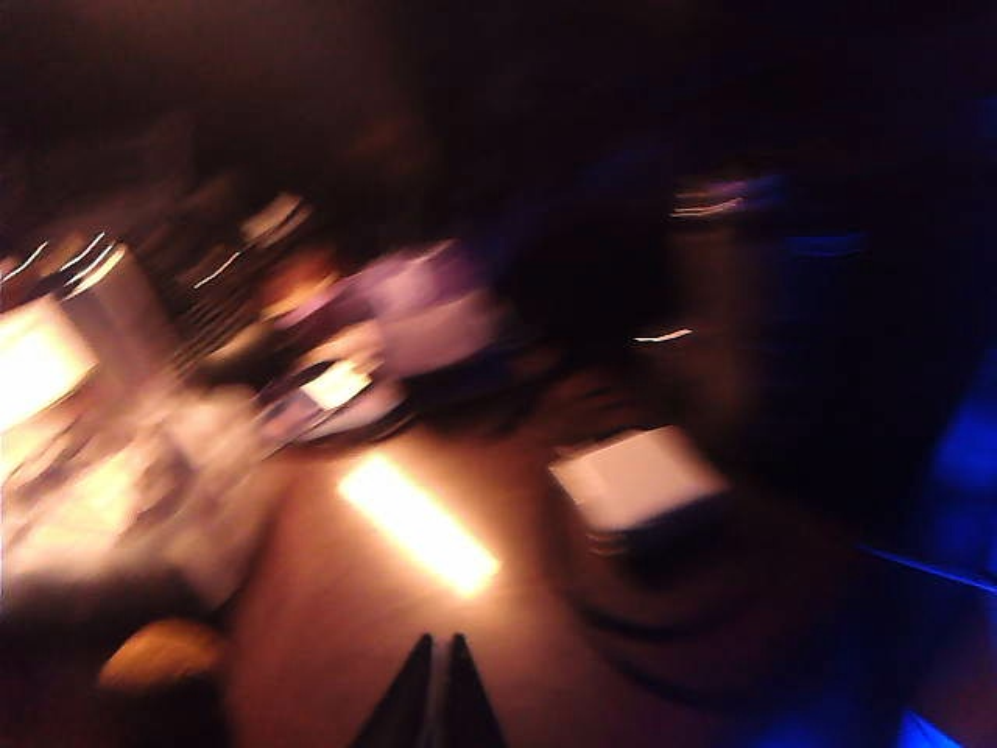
How far do I need to slide sideways to line up with the kiwi located at [158, 656]? Report lengths in centimetres. Just the number. Use signs: + is right.

-19.3

From the camera, how far is the kiwi located at [158, 656]? Report lengths in centimetres. Just the number.

40.2

